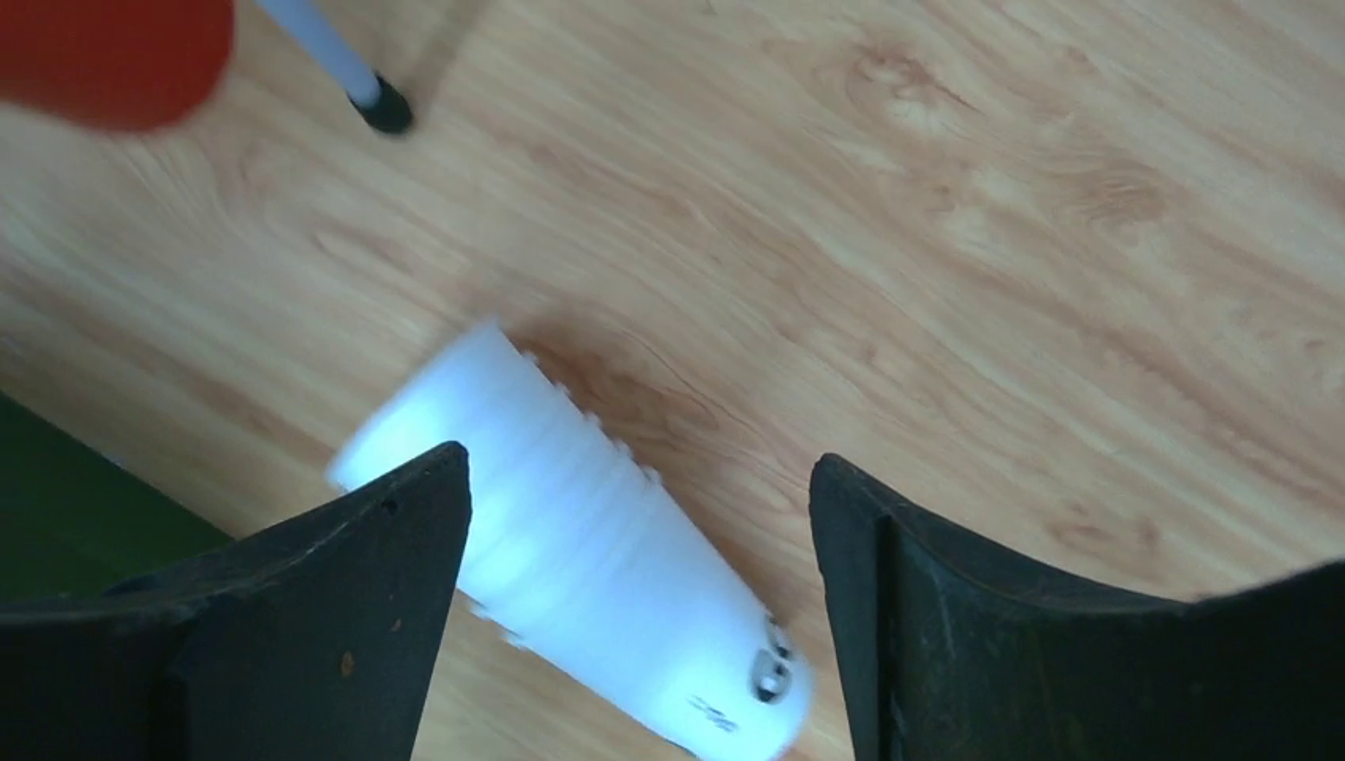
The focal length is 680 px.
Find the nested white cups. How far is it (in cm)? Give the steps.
Position in the image: (589, 609)
Opposite edges: (518, 646), (667, 491)
Size in pixels = √((667 - 518)² + (646 - 491)²) = 215 px
Real size ≈ 8.1 cm
Distance = focal length · real size / size in pixels = 680 · 8.1 / 215 = 25.6 cm
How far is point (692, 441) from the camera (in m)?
0.319
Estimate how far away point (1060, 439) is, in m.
0.317
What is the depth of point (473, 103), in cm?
30.4
